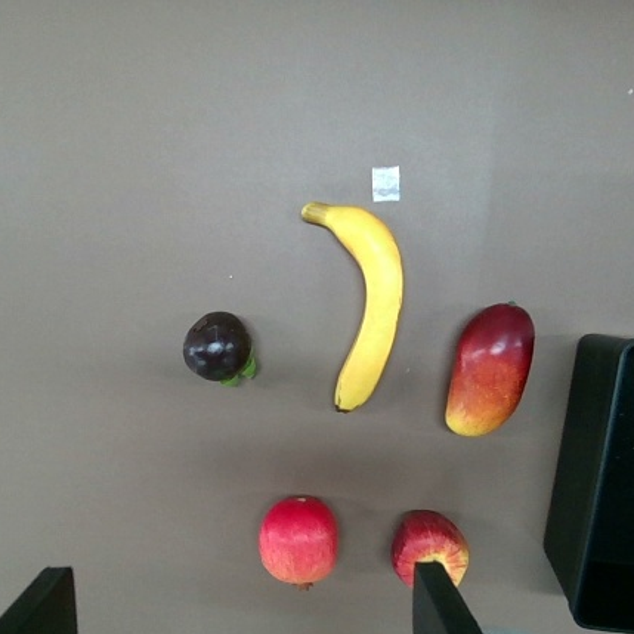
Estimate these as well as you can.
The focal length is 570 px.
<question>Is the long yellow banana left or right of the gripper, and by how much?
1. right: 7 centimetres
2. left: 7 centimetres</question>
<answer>1. right: 7 centimetres</answer>
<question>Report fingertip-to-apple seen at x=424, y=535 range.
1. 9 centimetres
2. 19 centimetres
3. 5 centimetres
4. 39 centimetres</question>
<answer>4. 39 centimetres</answer>
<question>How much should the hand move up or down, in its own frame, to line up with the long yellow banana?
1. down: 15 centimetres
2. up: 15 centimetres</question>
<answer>2. up: 15 centimetres</answer>
